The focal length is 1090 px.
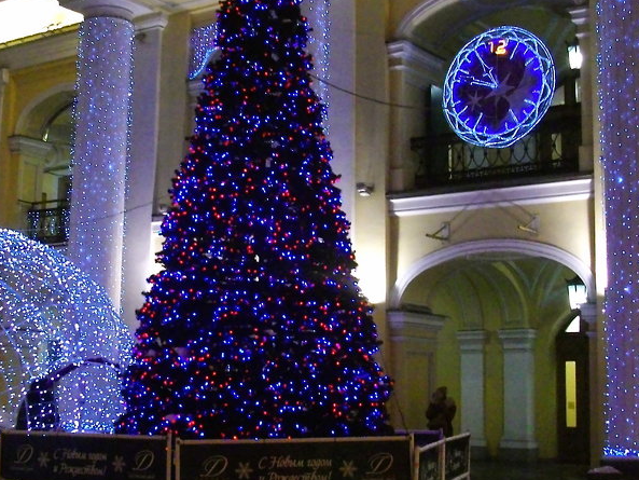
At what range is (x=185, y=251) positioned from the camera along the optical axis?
439 inches

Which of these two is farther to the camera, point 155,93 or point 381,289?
point 155,93

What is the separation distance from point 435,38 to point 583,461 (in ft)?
24.7

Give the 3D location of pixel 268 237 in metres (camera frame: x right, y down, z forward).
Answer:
(-0.51, -0.02, 11.00)

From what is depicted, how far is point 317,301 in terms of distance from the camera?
1100 centimetres

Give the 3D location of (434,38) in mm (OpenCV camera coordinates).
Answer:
(1862, -3254, 17558)

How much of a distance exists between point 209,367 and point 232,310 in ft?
1.94

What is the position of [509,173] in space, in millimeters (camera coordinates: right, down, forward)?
(2776, -982, 16059)

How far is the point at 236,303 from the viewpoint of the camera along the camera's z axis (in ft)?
35.2

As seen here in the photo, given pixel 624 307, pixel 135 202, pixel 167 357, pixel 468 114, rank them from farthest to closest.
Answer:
pixel 135 202 → pixel 468 114 → pixel 624 307 → pixel 167 357

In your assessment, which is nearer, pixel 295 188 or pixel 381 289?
pixel 295 188

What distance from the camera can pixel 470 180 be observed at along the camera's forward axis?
16173mm

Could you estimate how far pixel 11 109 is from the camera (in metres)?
22.7

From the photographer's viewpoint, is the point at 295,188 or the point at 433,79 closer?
the point at 295,188

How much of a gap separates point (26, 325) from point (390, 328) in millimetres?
5683

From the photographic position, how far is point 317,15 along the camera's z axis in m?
16.8

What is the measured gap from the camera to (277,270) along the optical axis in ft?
35.9

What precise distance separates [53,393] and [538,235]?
6.84 meters

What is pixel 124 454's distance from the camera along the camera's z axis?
979 centimetres

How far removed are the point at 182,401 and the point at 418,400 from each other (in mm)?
6692

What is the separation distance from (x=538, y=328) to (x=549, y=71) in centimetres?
572

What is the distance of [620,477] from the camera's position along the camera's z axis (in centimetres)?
1280

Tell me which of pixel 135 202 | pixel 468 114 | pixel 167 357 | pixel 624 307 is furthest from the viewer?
pixel 135 202
